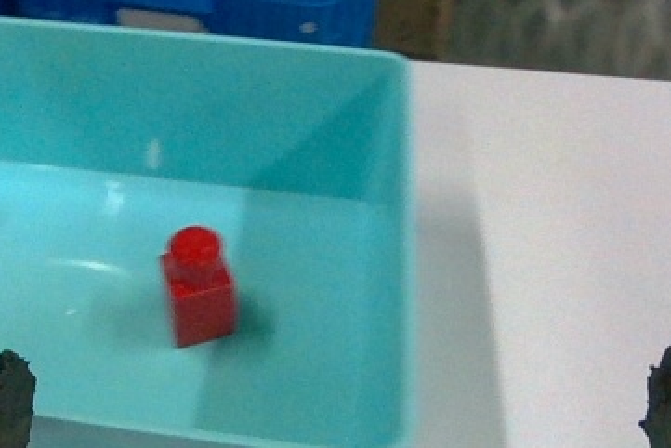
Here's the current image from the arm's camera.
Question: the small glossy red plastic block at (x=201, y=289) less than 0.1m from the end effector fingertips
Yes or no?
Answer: No

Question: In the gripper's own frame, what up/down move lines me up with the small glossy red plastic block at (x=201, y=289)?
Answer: 0.145m down

